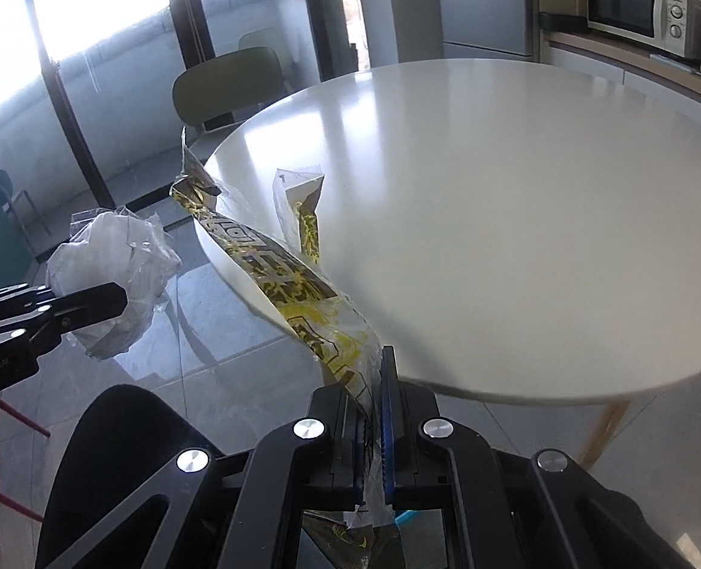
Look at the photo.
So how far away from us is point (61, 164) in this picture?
2.26 m
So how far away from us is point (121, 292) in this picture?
0.18 m
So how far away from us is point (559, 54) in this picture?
1.03 m
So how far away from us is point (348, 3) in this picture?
1.72 m
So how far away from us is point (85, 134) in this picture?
1.81 m
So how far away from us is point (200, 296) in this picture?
1.39 m
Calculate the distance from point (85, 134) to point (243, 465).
2.63 m
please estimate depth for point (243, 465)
0.08 m
